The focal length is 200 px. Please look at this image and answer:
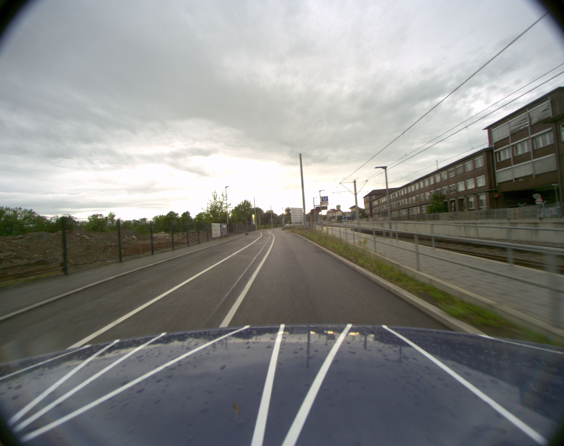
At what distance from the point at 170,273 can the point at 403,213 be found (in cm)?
8416

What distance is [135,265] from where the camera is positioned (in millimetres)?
9404

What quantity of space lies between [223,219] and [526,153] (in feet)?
210

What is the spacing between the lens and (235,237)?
96.0 ft

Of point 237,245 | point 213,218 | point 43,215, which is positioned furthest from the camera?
point 43,215

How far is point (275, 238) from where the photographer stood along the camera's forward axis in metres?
23.2

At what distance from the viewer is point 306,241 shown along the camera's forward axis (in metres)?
18.0

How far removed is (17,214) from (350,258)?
349 feet

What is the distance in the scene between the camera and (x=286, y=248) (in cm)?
1326

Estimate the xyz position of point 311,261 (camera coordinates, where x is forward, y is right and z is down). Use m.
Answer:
(8.61, 1.22, 1.59)

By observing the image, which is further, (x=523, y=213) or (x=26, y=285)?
(x=523, y=213)

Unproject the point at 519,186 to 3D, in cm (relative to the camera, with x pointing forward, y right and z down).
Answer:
(3363, 4022, -652)

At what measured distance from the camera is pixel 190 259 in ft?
34.9

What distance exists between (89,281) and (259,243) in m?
12.1

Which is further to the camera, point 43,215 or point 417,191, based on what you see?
point 43,215

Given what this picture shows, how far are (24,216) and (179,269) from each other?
101 metres

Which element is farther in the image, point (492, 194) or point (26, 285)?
point (492, 194)

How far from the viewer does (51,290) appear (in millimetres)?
5710

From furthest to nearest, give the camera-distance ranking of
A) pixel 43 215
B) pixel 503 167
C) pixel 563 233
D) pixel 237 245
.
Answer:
1. pixel 43 215
2. pixel 503 167
3. pixel 237 245
4. pixel 563 233

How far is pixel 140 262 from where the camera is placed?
1016 cm

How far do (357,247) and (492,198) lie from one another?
46.8 m

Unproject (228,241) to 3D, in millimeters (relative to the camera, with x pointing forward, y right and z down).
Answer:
(21547, -5906, 1777)

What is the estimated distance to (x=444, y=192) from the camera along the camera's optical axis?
2009 inches
